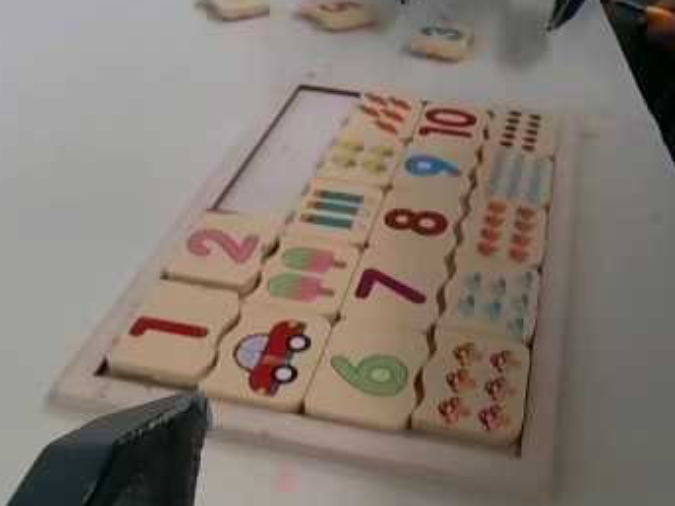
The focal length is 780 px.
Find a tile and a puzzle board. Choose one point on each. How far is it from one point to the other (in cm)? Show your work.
Tile: at (363, 384), depth ≈ 20.4 cm
Puzzle board: at (359, 290), depth ≈ 23.4 cm
Difference in the image plane ≈ 2.7 cm
Depth difference = 23.4 - 20.4 = 3.0 cm
Distance = √(difference in the image plane² + depth difference²) = √(2.7² + 3.0²) = 4.0 cm
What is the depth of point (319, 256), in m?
0.24
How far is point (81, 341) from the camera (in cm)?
21.7
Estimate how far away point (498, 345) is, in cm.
22.0
